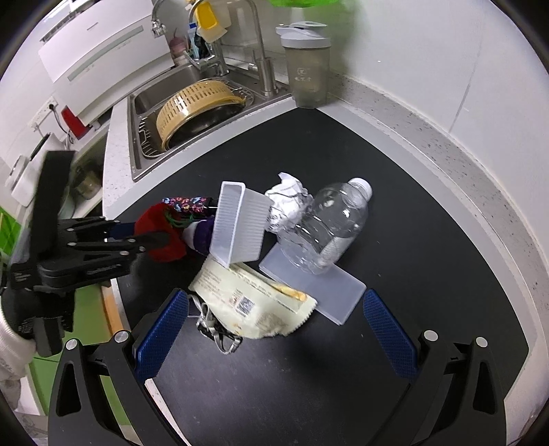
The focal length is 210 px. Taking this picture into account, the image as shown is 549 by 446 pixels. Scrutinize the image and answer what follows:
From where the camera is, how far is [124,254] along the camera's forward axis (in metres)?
0.138

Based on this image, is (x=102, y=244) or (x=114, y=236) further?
(x=114, y=236)

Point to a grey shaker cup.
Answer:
[307,65]

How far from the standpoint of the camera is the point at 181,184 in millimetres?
306

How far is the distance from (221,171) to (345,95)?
0.296 metres

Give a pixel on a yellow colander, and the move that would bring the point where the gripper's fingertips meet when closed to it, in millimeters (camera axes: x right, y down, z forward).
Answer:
(196, 106), offset (-146, -266, 185)

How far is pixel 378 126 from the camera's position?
1.043 ft

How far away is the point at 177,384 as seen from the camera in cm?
17.7

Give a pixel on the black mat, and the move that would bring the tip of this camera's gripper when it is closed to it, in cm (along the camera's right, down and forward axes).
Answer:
(395, 192), offset (16.3, -9.2, 12.5)

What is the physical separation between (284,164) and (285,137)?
0.208 feet

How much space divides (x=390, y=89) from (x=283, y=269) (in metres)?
0.346

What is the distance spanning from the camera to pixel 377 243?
8.92 inches

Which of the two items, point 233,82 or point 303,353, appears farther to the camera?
point 233,82

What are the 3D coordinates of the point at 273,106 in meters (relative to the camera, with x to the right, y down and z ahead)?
(-0.006, -0.259, 0.375)

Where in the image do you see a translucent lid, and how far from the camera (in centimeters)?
[316,285], 20.9 centimeters

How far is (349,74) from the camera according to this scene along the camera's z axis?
311 millimetres

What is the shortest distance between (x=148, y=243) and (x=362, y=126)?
0.374 m

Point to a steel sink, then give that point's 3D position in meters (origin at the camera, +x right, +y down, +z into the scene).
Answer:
[137,113], at (-0.505, -0.435, 0.555)

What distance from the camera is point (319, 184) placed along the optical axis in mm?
272

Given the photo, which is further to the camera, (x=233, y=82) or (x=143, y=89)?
(x=143, y=89)

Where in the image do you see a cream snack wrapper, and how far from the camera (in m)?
[247, 295], 0.193 m

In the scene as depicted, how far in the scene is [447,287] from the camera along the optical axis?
7.38 inches

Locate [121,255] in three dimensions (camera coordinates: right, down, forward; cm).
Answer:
(-12.5, 1.8, 13.6)
